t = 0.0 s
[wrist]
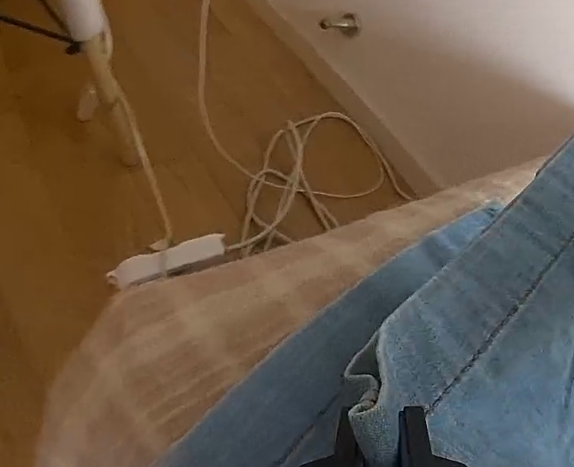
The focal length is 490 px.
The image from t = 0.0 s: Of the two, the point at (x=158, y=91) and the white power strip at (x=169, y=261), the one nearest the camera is the white power strip at (x=169, y=261).
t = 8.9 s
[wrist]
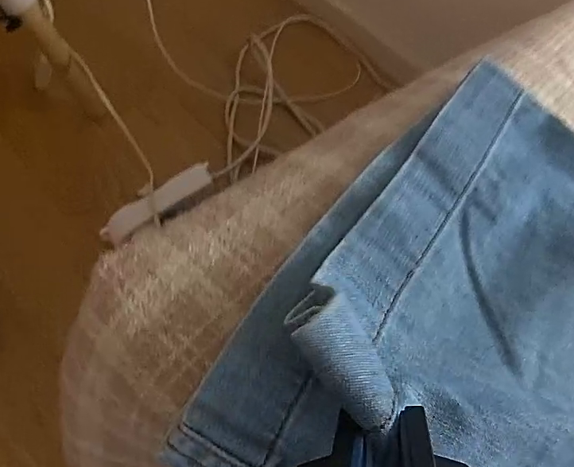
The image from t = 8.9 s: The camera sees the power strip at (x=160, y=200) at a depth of 0.521 m.
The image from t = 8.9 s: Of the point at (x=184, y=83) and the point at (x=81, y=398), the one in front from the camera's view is the point at (x=81, y=398).
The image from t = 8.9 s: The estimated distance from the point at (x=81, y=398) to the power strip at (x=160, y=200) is 0.361 m.
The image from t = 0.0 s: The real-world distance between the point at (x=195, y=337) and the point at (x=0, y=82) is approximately 0.735 m.
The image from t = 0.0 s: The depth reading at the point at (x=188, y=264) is 0.534 m.
